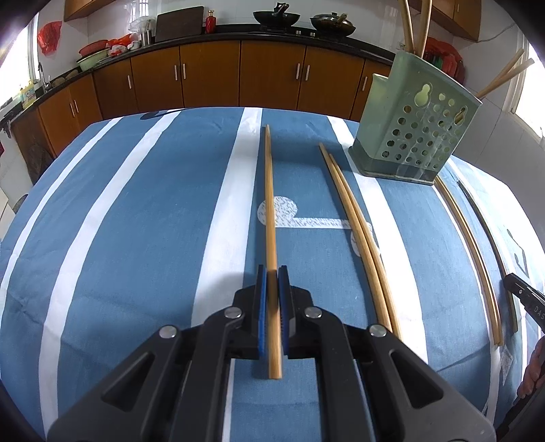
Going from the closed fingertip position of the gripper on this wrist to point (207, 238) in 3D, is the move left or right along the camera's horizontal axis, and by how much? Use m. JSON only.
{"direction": "left", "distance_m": 0.044}

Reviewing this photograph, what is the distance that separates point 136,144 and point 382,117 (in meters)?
0.283

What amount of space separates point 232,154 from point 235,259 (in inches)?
4.68

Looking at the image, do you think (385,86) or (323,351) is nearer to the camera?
(323,351)

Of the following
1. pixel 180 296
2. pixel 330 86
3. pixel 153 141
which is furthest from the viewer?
pixel 330 86

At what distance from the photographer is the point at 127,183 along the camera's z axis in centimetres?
16.9

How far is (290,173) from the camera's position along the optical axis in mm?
194

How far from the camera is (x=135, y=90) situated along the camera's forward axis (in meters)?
0.980

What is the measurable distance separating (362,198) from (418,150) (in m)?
0.095

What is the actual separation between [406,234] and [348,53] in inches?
50.01

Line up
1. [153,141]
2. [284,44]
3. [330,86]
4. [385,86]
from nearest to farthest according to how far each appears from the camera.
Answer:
[385,86] < [153,141] < [284,44] < [330,86]

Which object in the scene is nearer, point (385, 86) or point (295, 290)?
point (295, 290)

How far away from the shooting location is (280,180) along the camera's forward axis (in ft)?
0.611

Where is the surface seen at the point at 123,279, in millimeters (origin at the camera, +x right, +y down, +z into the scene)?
(-101, 39, 111)

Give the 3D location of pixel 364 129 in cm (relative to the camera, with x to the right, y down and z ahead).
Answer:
(10.1, -10.1, 19.5)

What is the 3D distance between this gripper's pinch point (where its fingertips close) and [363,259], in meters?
0.067

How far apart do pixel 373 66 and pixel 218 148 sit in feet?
4.303

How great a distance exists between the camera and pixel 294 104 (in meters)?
1.176

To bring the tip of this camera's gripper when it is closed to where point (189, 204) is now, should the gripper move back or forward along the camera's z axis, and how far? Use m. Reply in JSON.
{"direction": "forward", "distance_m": 0.028}

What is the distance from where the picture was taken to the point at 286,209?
16.5 cm

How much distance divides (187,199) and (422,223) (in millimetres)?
223

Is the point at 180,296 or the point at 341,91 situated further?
the point at 341,91

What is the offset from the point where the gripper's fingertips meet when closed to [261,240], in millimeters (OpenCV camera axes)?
(-7, -22, 13)

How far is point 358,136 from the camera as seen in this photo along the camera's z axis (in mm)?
212

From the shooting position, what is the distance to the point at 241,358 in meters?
0.061

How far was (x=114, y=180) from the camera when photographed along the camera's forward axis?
0.560 ft

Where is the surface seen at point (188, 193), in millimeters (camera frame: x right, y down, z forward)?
(-70, -24, 166)
